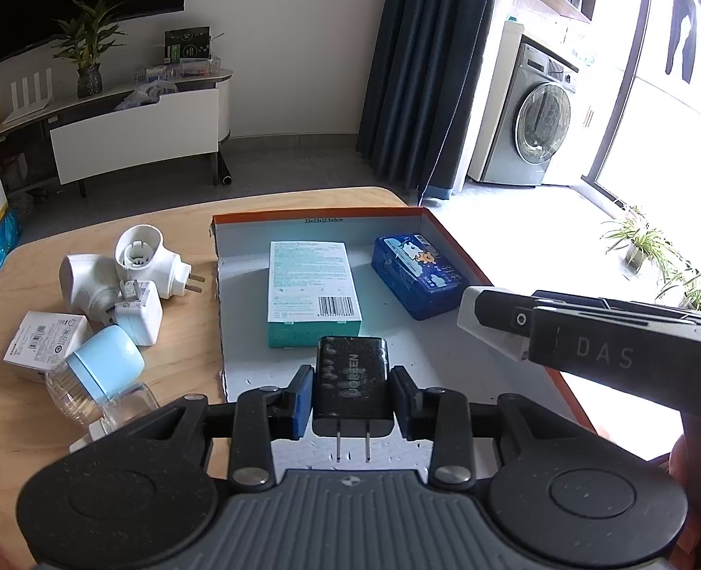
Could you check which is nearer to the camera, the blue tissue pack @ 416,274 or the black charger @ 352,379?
the black charger
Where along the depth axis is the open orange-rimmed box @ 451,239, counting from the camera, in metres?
about 0.320 metres
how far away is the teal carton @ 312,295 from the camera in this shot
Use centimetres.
about 25.3 centimetres
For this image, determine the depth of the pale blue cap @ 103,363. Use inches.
about 6.7 inches
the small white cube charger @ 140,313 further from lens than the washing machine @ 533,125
no
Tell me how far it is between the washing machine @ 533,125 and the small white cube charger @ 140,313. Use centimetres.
about 182.2 centimetres
